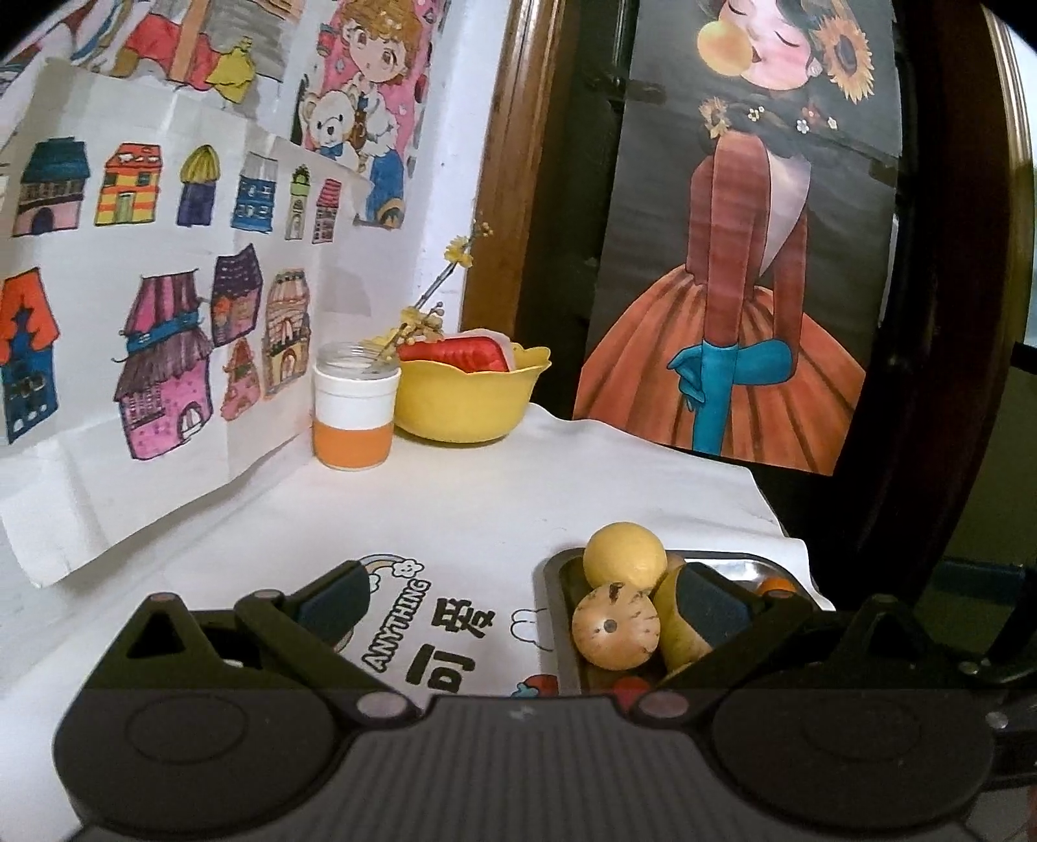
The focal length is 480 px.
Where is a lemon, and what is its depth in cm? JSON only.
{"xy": [624, 554], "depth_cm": 28.7}
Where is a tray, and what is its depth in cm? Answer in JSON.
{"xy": [567, 586], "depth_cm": 30.6}
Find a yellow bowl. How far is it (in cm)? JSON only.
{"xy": [452, 405], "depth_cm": 46.9}
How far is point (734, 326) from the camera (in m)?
0.793
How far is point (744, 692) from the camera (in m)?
0.057
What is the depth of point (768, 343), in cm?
79.5
